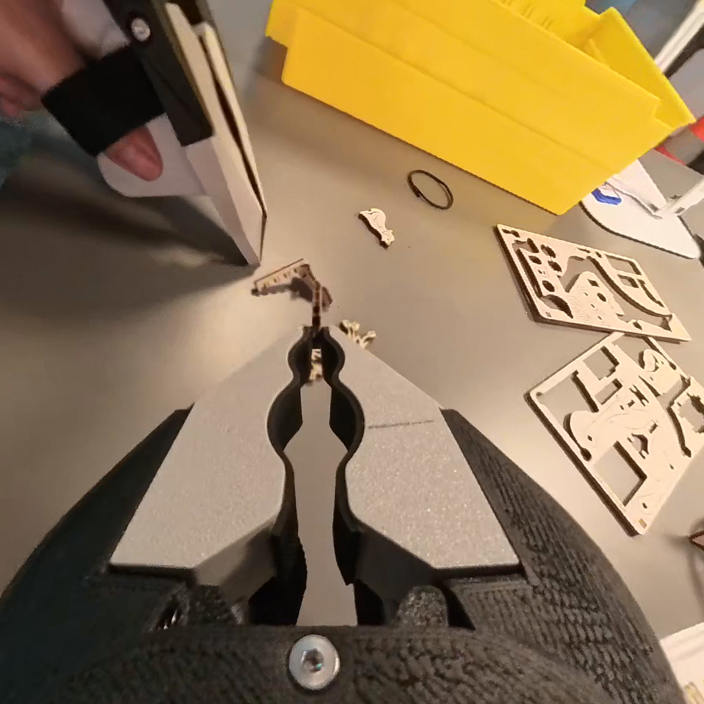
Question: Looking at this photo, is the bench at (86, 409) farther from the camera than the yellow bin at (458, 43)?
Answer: no

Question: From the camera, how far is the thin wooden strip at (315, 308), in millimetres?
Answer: 166 millimetres or so.

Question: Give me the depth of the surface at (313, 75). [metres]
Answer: Somewhere near 0.313 metres.

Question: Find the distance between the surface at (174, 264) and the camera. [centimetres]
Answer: About 19.7 centimetres.

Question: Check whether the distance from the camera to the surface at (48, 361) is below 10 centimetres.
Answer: no

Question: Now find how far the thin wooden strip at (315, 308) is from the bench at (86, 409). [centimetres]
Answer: Looks like 9.3 centimetres.

